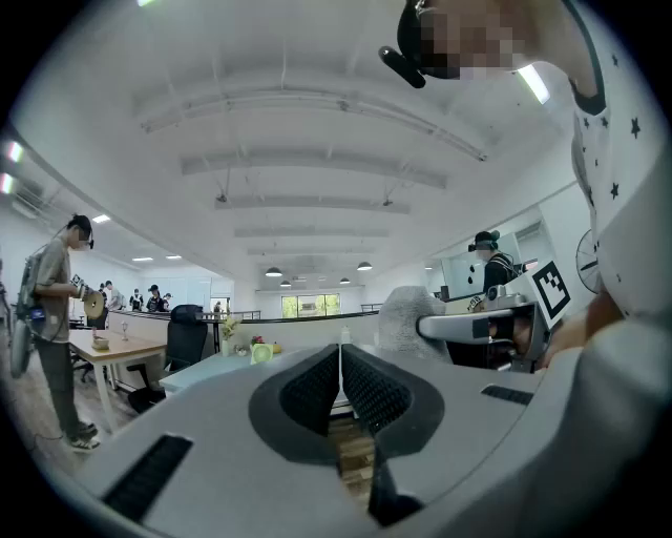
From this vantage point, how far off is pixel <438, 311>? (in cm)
Somewhere near 17.2 cm.
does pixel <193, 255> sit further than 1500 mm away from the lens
yep
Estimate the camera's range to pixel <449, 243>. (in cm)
Pixel <449, 243> sits about 331.0 cm away.
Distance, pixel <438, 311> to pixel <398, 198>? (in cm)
They're about 439.6 cm apart.
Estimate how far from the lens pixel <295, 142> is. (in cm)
It's roughly 214.1 cm from the lens.
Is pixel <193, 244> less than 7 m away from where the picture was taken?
yep
